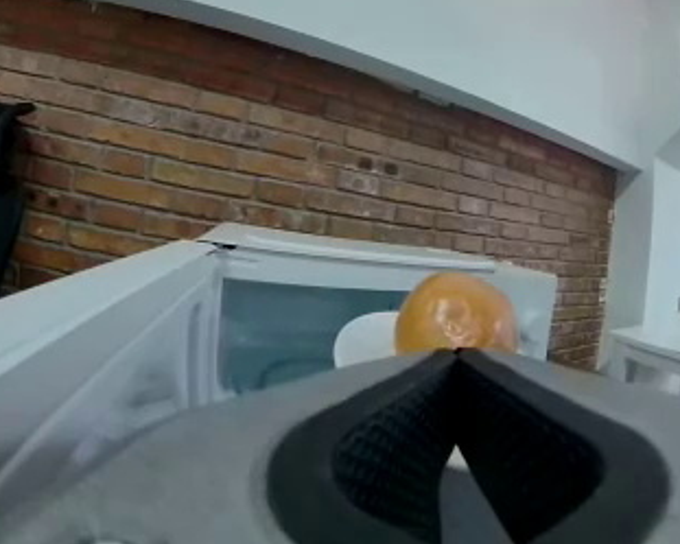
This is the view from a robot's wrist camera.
1. In terms of depth, which comes first from the camera: point <617, 156> or point <388, 62>?
point <388, 62>
2. Let me know how far beyond point <383, 5> point <593, 243> sits along the viewing direction.
about 0.420 metres
3. From point <591, 309>, how far is point <617, 156>?
about 0.644 metres
4. Report the point-to-point distance between point <388, 62> and point <580, 73>.
about 0.727 metres
5. Tell me the distance from the camera to point <580, 73>.
about 0.768 metres
6. Estimate the camera's range to point <591, 309>.
about 1.097 metres
7. Find the depth of point <674, 81>.
about 0.694 metres
